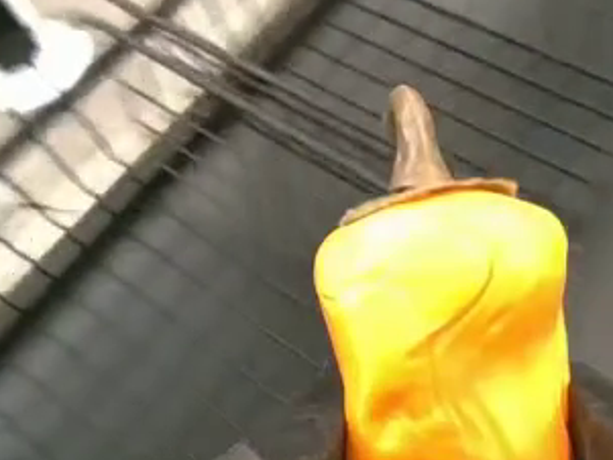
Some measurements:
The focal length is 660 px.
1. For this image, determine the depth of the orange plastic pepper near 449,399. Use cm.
Roughly 7.7 cm
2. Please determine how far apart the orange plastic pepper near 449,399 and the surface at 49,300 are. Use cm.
Roughly 37.5 cm
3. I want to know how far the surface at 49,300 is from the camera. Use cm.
Roughly 41.2 cm
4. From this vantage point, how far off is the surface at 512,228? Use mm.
Roughly 81 mm
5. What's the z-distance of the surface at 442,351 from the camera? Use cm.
Roughly 7.8 cm
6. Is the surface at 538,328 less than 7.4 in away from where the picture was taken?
Yes
